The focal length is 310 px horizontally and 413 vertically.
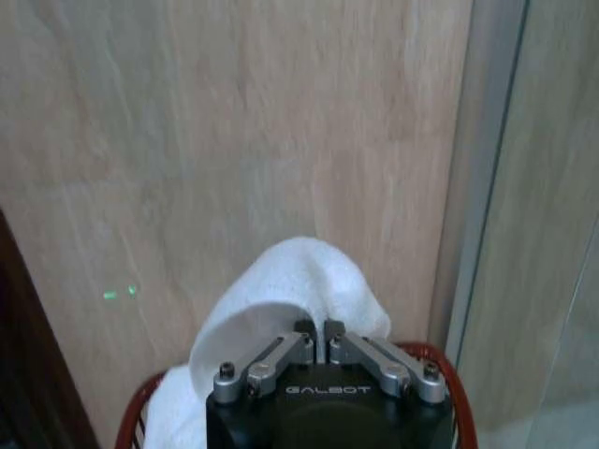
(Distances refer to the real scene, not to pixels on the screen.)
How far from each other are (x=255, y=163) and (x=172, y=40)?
0.349 feet

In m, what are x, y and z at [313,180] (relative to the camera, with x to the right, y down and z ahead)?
(0.012, -0.040, 0.326)

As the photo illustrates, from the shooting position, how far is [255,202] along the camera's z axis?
322mm

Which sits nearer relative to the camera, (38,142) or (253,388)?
(253,388)

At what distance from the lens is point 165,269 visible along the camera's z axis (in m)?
0.328

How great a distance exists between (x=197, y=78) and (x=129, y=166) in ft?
0.297

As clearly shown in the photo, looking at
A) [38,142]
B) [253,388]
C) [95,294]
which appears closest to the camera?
[253,388]

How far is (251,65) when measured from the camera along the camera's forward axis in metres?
0.277

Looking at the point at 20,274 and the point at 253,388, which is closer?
the point at 253,388

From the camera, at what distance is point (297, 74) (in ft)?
0.944

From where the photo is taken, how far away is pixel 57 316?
1.069ft

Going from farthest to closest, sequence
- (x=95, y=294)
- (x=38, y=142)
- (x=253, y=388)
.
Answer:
1. (x=95, y=294)
2. (x=38, y=142)
3. (x=253, y=388)

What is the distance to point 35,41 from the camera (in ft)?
0.791

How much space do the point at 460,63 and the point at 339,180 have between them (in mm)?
152

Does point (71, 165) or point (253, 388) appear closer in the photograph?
point (253, 388)

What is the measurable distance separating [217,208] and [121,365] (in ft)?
0.637

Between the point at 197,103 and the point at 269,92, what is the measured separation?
67 millimetres

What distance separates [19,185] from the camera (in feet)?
0.904

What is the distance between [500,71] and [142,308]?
42.0 centimetres

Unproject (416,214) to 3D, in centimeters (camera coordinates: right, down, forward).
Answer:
(13.8, -1.4, 36.6)

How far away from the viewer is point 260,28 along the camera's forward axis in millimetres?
268

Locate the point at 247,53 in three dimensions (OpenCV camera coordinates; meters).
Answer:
(-0.049, -0.119, 0.273)

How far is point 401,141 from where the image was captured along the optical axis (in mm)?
331
